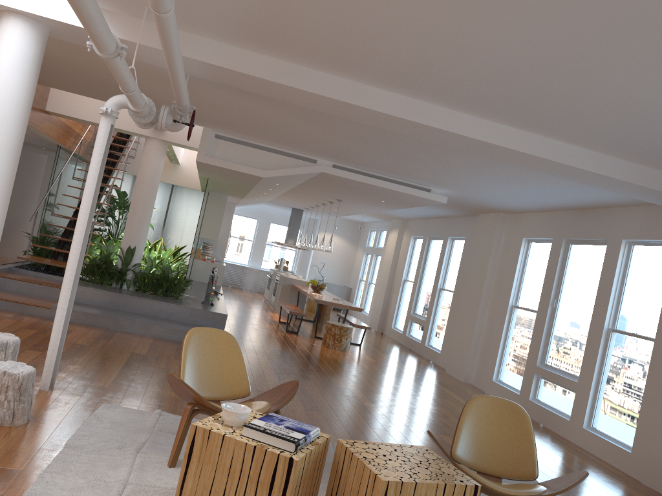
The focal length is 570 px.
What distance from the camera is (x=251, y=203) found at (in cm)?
1450

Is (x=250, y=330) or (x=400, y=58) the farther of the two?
(x=250, y=330)

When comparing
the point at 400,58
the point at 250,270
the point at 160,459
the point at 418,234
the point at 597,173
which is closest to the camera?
the point at 160,459

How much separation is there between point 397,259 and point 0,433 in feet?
35.5

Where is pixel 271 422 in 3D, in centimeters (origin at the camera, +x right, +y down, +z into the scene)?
(-29, 86, 283)

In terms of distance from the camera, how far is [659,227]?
5.87 meters

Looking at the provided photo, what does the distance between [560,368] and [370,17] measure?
5.36 m

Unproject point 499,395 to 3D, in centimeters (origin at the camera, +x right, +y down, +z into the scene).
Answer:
(237, 208, 806)

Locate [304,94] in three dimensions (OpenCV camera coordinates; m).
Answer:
(-0.21, -1.20, 4.47)

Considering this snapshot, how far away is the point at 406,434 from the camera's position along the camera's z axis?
525 cm

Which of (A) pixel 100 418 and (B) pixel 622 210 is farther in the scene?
(B) pixel 622 210

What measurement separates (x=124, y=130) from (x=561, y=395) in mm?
6774

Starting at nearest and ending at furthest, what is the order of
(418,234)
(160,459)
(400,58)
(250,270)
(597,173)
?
1. (160,459)
2. (400,58)
3. (597,173)
4. (418,234)
5. (250,270)

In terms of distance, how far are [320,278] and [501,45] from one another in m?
14.2

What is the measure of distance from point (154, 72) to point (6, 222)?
8636mm

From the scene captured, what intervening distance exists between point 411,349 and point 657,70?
8.93 meters

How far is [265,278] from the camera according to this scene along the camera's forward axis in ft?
56.7

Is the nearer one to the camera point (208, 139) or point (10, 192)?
point (10, 192)

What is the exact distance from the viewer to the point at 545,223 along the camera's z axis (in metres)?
7.88

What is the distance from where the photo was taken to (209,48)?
4.20 m

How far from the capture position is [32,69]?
4105 mm

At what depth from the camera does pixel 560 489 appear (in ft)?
10.6

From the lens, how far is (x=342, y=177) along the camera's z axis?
7.67 m
